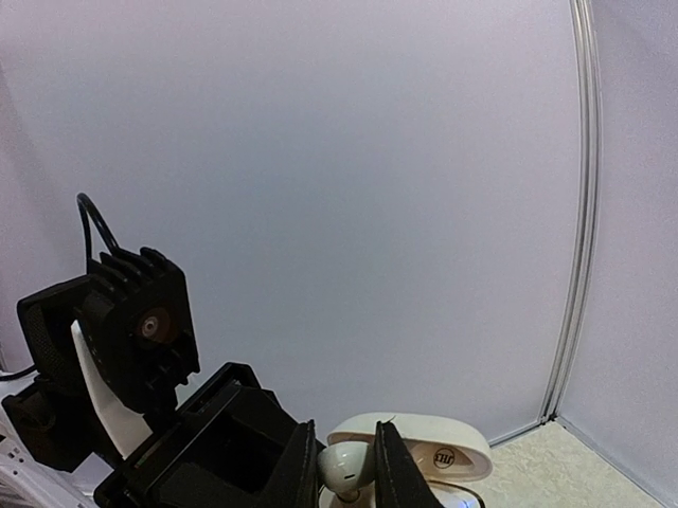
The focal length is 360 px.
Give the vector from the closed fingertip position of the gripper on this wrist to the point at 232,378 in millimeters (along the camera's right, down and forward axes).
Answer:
(-55, 10, 73)

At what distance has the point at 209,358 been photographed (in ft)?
1.497

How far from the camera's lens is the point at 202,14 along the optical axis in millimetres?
359

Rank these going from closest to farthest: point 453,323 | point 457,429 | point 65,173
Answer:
point 457,429, point 65,173, point 453,323

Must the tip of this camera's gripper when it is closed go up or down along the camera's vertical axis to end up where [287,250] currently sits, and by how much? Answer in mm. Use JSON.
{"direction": "up", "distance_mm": 56}

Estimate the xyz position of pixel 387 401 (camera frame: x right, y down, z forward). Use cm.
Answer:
(7.5, 24.2, 55.0)

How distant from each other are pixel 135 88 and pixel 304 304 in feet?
1.169

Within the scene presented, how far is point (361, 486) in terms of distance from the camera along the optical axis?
8.4 cm

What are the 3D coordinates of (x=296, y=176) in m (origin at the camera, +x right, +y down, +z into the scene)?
(-0.055, -0.095, 0.440)

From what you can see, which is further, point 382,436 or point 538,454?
point 538,454

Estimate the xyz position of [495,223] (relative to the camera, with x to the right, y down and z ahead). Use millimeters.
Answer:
(244, -45, 535)

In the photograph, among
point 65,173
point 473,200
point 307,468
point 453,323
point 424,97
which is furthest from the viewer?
point 453,323

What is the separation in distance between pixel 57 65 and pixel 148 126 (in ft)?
0.543

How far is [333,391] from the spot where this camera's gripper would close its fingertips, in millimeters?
452

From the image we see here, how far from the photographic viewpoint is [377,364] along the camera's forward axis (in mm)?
529

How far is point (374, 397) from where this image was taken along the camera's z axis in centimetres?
54.1

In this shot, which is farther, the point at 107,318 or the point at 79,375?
the point at 79,375

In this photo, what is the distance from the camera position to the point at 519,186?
53.5cm

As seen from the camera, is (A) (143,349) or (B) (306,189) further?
(B) (306,189)

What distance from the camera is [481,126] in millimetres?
494

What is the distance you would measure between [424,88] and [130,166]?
0.399 m

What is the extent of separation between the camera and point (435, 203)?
0.499 meters

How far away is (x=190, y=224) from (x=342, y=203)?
0.195 meters

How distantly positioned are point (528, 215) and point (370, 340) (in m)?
0.334

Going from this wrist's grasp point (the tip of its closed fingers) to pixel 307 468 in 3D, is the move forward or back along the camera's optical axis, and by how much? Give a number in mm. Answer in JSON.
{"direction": "back", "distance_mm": 19}

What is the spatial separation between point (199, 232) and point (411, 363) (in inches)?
14.57

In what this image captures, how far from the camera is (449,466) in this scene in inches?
3.90
